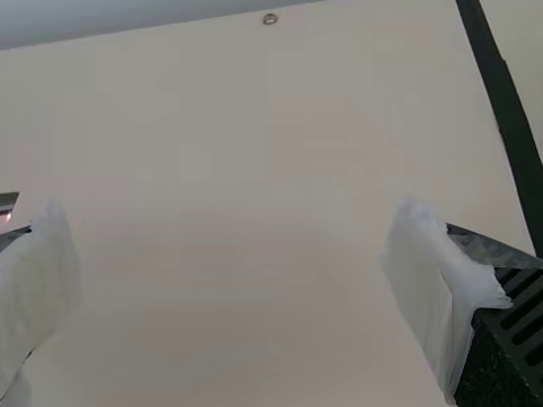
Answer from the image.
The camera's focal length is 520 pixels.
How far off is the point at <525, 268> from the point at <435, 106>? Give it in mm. 303
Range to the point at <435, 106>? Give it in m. 0.372
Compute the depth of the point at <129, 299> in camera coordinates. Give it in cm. 31.8
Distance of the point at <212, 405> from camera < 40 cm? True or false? True.
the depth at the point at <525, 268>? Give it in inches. 3.5
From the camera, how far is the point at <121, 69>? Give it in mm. 467
